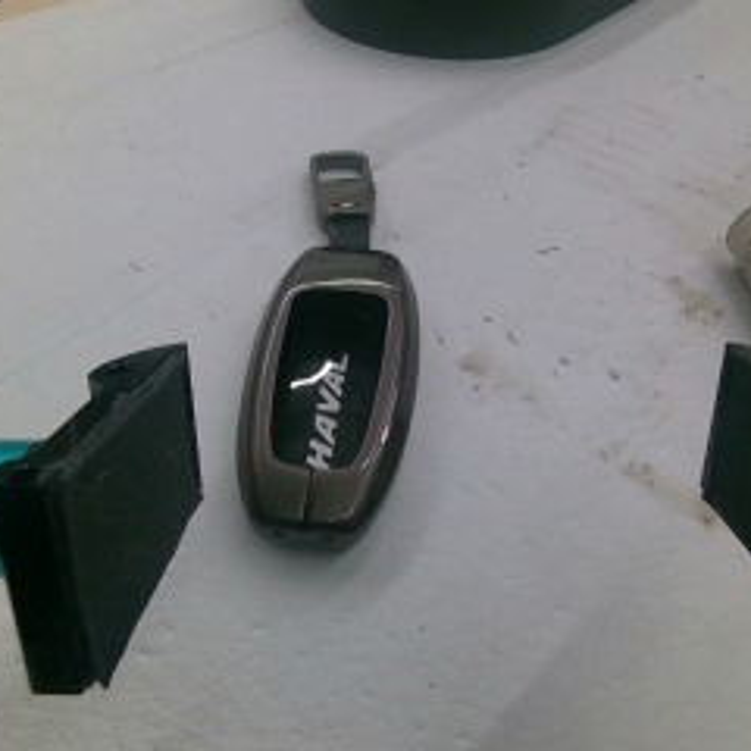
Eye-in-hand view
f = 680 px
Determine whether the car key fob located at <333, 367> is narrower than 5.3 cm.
yes
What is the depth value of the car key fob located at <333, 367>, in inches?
6.4 in
